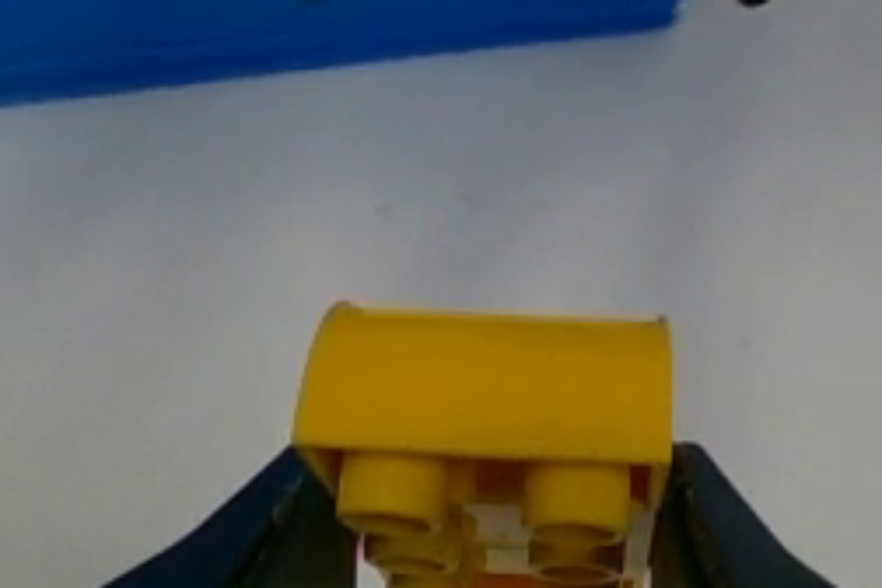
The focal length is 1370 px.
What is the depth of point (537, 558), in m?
0.13
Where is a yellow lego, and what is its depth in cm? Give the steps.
Pixel: (495, 449)
Edge pixels: (311, 462), (664, 481)
Size in the image = √((664 - 311)² + (481 - 462)²) = 354 px
Physical size ≈ 3.0 cm
Distance from the camera = focal length · physical size / size in the image = 1370 · 3.0 / 354 = 11.6 cm
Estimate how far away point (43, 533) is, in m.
0.43
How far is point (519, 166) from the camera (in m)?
0.56
